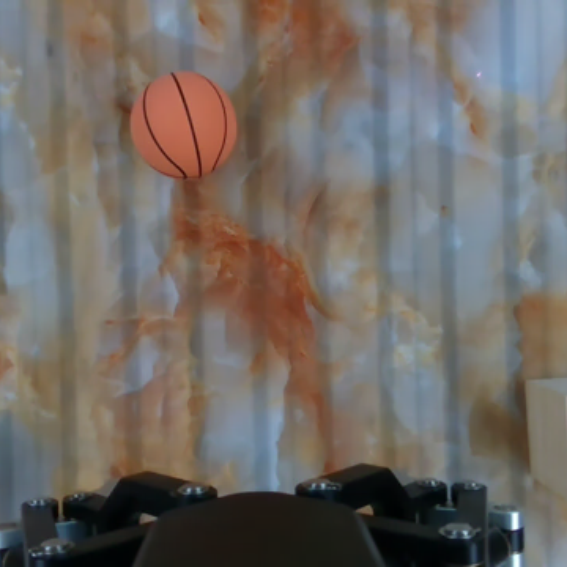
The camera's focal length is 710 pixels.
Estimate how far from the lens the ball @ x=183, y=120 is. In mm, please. Looking through the camera, the ball @ x=183, y=120 is about 388 mm away.
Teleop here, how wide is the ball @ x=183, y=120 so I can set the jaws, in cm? The real width of the ball @ x=183, y=120 is roughly 5.8 cm.
